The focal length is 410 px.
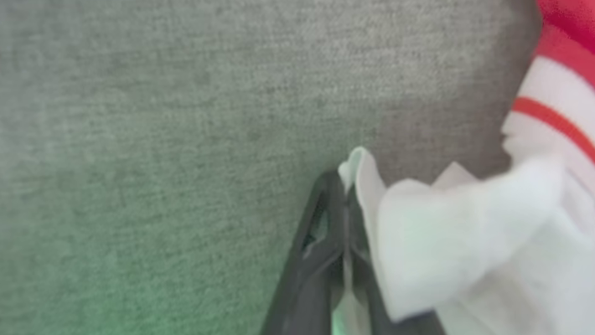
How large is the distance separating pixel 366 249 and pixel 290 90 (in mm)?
40

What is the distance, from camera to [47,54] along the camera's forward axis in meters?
0.09

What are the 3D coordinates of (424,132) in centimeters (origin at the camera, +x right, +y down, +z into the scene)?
(3.1, -0.8, 9.6)

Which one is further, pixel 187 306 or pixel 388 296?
pixel 187 306

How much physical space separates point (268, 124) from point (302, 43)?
0.066ft

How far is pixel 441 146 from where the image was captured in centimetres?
9.7

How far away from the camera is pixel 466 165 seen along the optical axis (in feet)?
0.32

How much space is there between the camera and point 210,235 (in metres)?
0.10

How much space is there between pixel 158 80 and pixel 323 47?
0.120 ft

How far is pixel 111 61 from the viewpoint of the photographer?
90 millimetres

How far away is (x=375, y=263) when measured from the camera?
72mm

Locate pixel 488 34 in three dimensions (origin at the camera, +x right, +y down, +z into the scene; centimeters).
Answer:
(4.8, -3.3, 9.5)

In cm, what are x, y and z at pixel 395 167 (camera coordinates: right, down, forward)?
(2.3, 0.0, 9.6)

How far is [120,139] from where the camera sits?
0.299 feet

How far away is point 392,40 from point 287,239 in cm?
5.2

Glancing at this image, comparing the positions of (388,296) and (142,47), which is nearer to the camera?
(388,296)

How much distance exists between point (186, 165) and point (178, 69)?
21 mm

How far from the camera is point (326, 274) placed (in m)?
0.07

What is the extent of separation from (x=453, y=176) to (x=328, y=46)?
1.70 inches

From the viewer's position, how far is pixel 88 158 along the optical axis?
91mm
